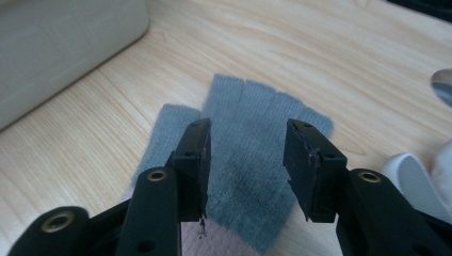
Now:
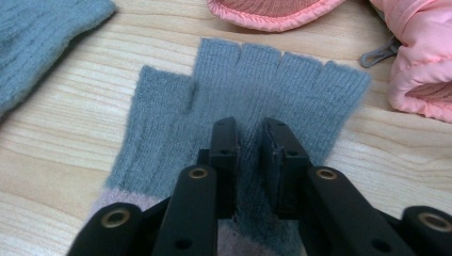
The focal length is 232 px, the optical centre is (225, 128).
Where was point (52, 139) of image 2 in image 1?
out of view
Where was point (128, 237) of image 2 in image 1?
on the gripper
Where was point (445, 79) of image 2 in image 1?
out of view
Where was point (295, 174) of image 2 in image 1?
on the gripper
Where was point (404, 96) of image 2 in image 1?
out of view
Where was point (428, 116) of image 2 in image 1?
out of view
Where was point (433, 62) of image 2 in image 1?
out of view
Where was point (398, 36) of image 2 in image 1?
out of view
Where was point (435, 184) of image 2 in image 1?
out of view
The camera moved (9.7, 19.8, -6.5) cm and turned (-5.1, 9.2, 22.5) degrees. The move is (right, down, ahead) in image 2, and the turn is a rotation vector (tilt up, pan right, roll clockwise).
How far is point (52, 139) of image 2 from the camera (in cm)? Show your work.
In image 1: out of view, so can't triangulate
Estimated depth ≈ 12.8 cm
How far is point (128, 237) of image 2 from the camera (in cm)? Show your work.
In image 1: it moves with the camera, so can't triangulate
Estimated depth ≈ 5.2 cm
